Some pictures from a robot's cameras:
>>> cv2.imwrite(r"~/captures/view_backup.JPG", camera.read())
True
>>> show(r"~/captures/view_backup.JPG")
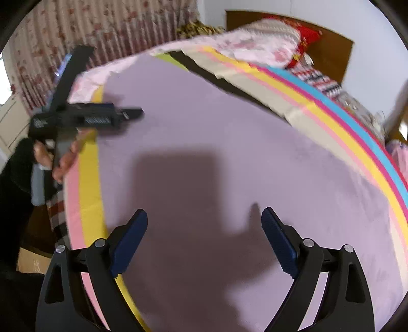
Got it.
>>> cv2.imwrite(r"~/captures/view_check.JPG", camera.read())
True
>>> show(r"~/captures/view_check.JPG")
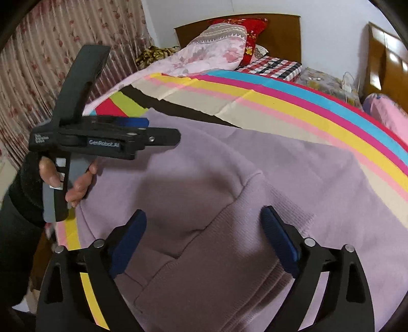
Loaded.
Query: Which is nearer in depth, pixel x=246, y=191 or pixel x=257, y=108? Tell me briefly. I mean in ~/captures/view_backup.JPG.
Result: Pixel x=246, y=191 is the nearer one.
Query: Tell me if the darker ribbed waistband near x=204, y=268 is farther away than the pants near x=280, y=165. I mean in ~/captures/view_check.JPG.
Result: no
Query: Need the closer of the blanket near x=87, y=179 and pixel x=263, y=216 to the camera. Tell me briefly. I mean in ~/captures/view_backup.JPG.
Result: It looks like pixel x=263, y=216 is nearer.
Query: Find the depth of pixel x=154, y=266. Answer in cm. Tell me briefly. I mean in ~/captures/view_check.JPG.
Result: About 10.1 centimetres.
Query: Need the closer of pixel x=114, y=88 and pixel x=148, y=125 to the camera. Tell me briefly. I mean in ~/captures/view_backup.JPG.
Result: Pixel x=148, y=125, it seems.
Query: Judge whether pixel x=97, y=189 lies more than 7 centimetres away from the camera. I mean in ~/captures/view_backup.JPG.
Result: yes
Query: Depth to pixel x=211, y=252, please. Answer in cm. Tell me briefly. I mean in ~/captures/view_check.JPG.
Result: It's 9.7 centimetres away.
